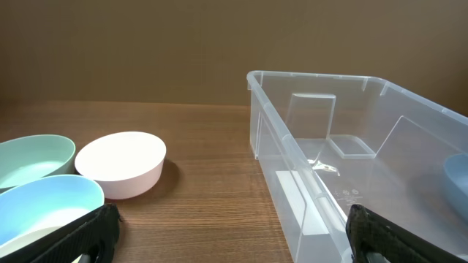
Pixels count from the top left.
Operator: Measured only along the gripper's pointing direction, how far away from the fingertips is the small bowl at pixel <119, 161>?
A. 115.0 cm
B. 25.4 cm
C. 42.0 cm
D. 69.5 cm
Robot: B.
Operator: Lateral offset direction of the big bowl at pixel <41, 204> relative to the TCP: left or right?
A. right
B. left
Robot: B.
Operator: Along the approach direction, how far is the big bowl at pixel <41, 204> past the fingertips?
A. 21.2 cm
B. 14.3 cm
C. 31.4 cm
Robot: B.
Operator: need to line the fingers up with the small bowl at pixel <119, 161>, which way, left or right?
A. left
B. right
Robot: A.
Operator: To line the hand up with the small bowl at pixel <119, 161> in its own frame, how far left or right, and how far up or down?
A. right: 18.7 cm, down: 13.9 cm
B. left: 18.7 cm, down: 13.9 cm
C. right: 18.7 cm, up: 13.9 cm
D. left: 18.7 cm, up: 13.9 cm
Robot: B.
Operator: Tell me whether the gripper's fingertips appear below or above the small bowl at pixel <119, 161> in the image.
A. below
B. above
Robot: A.
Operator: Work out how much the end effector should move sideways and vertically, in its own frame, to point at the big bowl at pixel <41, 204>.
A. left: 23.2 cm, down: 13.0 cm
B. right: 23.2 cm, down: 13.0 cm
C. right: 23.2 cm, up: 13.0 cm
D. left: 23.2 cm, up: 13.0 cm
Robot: A.
